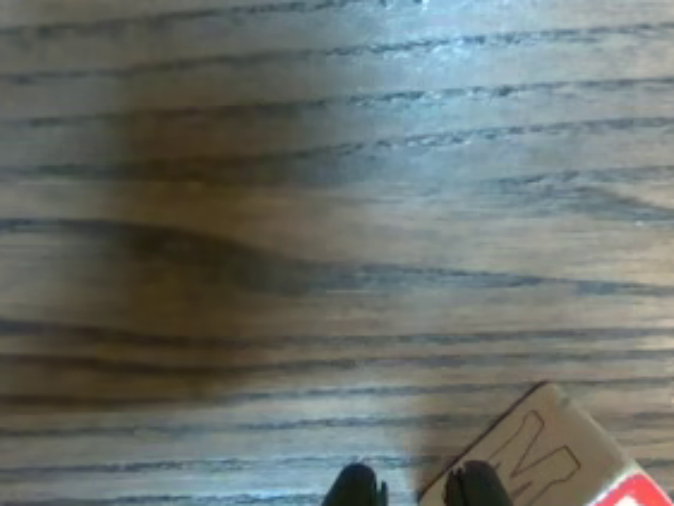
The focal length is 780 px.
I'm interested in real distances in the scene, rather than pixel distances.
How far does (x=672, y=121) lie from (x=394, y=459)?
0.223 feet

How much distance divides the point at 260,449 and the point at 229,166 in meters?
0.043

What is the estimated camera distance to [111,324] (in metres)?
0.115

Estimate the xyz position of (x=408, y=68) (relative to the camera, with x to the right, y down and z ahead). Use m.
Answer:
(0.011, -0.027, 0.111)

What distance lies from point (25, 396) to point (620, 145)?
0.311ft

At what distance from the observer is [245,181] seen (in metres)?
0.112

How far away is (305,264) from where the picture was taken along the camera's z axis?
115mm

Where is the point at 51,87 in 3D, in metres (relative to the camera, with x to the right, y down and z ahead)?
(-0.038, -0.022, 0.108)

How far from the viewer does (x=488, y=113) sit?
0.113 meters

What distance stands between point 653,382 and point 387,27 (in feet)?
0.232

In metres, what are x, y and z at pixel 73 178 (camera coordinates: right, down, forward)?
(-0.036, -0.010, 0.110)

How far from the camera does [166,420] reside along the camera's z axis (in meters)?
0.118

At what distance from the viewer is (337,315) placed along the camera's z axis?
11.7 cm

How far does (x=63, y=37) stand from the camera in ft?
0.351

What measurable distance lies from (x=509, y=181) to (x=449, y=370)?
0.031m

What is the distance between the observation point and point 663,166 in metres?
0.117

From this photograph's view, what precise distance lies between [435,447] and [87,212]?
0.063 metres

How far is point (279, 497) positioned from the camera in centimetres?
12.1
